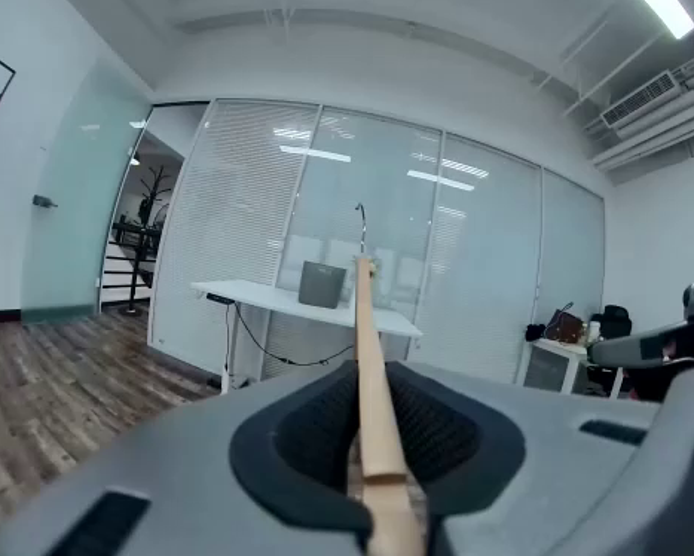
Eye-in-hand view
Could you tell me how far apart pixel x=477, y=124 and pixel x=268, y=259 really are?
about 226.8 centimetres
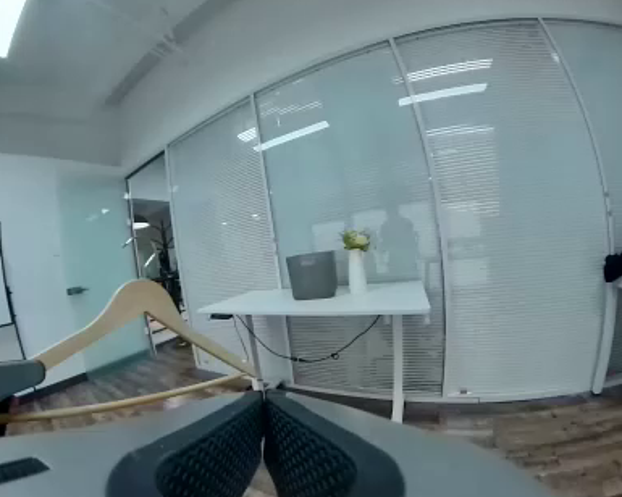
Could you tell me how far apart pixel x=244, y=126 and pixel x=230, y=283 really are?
about 132.8 centimetres
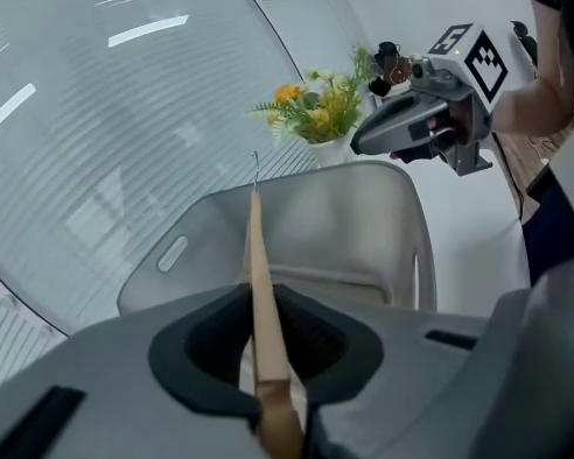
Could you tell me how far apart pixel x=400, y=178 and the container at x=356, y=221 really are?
about 8.8 centimetres
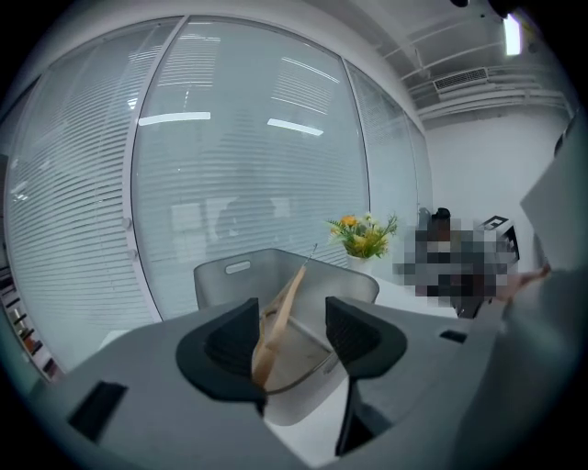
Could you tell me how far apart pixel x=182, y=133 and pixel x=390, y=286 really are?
about 101.5 centimetres
